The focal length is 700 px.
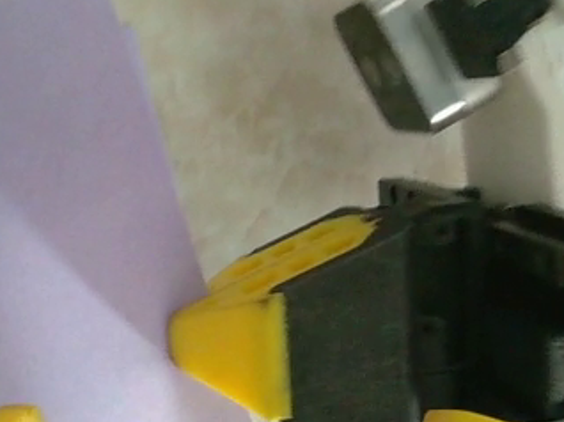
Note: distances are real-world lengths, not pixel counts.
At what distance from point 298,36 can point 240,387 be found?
0.582 ft

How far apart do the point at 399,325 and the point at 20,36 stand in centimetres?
12.1

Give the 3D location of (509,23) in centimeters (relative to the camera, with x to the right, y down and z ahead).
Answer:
(5.5, -4.5, 17.1)

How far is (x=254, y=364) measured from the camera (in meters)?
0.176

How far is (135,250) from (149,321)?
2.0cm

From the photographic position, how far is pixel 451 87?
0.601 ft

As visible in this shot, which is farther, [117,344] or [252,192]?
[252,192]

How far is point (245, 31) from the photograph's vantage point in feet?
0.929

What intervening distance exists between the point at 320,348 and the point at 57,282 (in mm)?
69

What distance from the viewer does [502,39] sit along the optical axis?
0.173 meters

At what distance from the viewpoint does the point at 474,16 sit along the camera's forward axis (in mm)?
173

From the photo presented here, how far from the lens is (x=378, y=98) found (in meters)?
0.211

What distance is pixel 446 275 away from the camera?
0.610 ft

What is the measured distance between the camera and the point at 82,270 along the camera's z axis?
0.180 meters

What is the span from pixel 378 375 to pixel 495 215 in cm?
5.4

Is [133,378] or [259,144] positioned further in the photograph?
[259,144]

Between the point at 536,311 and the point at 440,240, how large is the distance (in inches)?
1.10

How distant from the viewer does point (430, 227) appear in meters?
0.180

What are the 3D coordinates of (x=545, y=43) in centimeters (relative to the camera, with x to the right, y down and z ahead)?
(18.8, -12.0, 50.9)

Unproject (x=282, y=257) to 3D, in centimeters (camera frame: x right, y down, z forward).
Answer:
(0.0, 1.3, 19.8)
